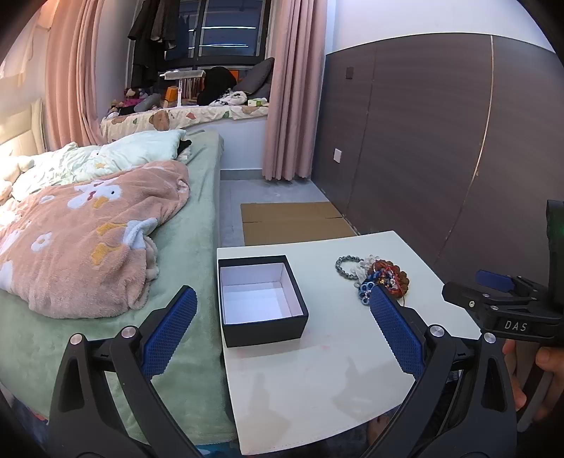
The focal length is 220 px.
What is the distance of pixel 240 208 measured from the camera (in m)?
1.47

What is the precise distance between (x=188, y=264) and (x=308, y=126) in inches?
62.63

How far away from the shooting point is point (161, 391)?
0.18 metres

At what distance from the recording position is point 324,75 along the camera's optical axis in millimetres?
1487

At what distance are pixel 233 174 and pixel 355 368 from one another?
181.7 cm

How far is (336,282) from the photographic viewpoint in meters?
0.38

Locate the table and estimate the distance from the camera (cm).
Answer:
(317, 387), 21.3 cm

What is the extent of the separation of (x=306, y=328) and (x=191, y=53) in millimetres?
2896

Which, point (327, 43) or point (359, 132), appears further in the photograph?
point (327, 43)

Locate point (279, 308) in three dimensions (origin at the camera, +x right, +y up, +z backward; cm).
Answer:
(-0.5, -12.6, -31.7)

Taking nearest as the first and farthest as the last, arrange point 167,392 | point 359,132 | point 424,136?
point 167,392
point 424,136
point 359,132

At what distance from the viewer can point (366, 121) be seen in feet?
3.63

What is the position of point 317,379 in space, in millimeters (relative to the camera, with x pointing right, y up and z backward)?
(44, -195, -223)

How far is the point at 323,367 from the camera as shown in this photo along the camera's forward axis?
238mm

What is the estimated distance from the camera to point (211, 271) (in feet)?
1.25

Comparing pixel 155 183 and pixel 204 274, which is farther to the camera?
pixel 155 183

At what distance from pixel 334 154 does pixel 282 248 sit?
4.255 ft

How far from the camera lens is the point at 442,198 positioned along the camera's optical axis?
0.68 metres
